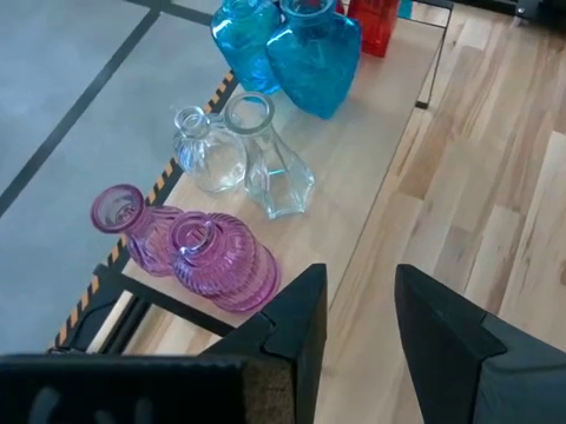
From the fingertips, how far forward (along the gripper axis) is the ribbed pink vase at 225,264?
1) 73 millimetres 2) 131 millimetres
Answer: 2
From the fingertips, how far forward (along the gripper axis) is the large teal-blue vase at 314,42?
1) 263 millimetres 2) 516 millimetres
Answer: 1
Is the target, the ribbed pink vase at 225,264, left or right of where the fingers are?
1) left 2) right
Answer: 1
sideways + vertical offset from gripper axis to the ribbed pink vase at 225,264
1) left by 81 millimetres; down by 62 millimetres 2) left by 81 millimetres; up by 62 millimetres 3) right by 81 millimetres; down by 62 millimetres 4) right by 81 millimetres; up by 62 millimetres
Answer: 1
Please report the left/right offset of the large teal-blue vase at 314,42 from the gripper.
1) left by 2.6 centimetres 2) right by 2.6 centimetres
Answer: 1
